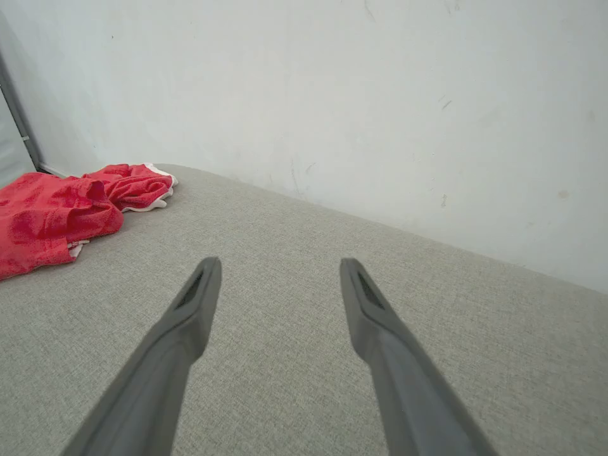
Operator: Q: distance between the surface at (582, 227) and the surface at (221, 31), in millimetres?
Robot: 591 millimetres
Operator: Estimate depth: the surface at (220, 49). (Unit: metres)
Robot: 0.541 metres
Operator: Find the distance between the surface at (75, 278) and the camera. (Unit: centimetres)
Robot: 25.9 centimetres
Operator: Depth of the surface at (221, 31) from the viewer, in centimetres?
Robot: 52.1 centimetres
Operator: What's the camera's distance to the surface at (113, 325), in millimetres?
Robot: 217 millimetres
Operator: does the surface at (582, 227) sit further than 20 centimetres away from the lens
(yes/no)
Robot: yes
